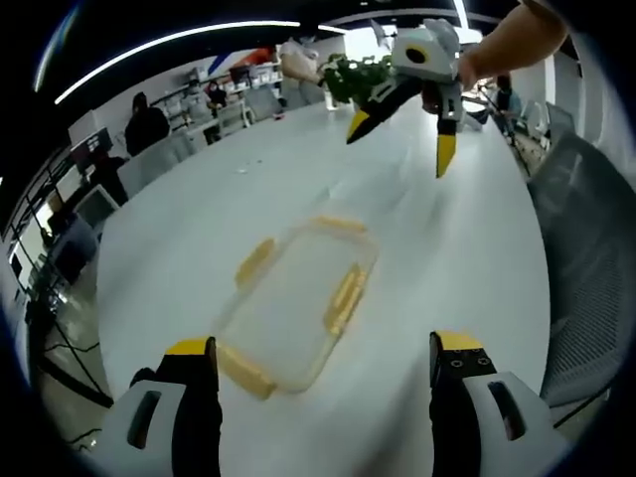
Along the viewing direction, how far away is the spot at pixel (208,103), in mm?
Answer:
Approximately 2809mm.
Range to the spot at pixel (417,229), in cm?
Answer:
Approximately 23.6cm.
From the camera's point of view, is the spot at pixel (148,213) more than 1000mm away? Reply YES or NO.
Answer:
NO.
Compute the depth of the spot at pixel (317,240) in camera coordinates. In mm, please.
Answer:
Approximately 248mm.
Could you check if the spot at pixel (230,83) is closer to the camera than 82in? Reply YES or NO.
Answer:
NO.
